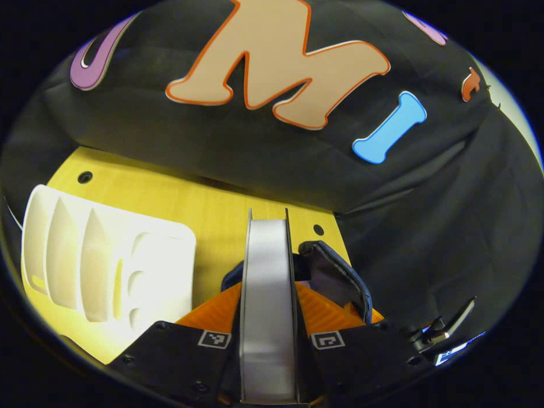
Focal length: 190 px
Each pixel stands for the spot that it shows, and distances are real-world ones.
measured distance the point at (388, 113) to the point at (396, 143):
11.8 cm
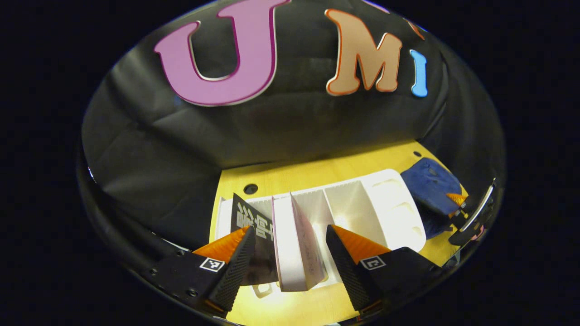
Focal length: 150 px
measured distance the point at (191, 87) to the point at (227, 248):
35.0 cm
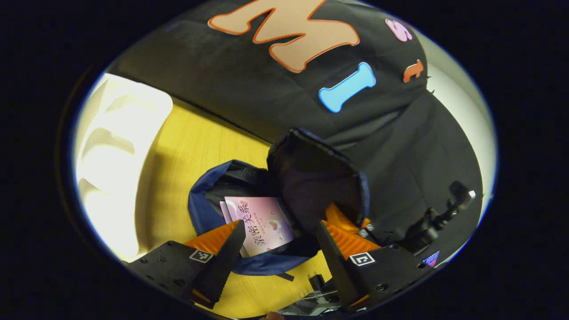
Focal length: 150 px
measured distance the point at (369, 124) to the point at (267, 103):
45.3 cm
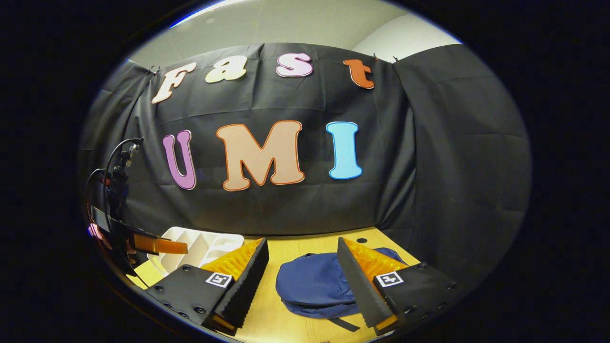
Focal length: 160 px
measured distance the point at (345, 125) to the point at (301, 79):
34.6 cm
